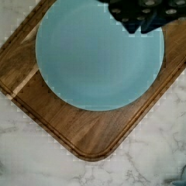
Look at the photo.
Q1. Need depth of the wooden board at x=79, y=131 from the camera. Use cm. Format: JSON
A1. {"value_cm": 48.4}

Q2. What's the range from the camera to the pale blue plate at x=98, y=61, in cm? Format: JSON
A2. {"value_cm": 48.0}

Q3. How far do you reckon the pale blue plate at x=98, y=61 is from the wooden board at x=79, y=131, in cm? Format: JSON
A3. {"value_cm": 14.6}

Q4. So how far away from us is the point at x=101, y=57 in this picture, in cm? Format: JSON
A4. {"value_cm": 48.1}

